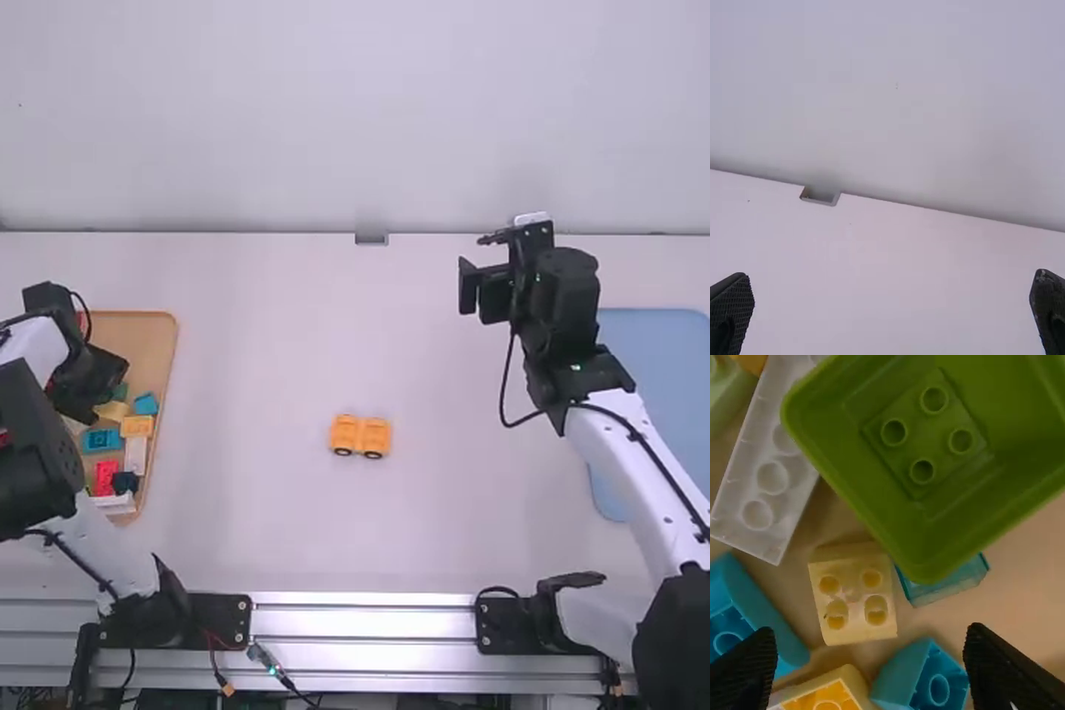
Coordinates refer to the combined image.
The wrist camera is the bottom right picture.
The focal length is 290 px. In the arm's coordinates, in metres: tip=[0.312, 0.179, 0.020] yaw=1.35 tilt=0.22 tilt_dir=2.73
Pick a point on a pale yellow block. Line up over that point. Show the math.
Pale yellow block: pixel (854, 604)
Going straight down, the gripper lands at: (868, 605)
Offset right in the image ~ -0.006 m
Offset up in the image ~ 0.001 m
Image right, in the arm's axes = (cos(yaw), sin(yaw)) = (cos(1.35), sin(1.35)) = (0.219, 0.976)
Image up, in the arm's axes = (-sin(yaw), cos(yaw)) = (-0.976, 0.219)
Move = offset right * image right + offset up * image up = -0.006 * (0.219, 0.976) + 0.001 * (-0.976, 0.219) = (-0.002, -0.006) m
Target = tip + move = (0.312, 0.179) + (-0.002, -0.006) = (0.310, 0.173) m
Length of the move = sqrt((-0.002)**2 + (-0.006)**2) = 0.006 m
Lined up to begin with (within 0.02 m)? 0.006 < 0.02, so yes
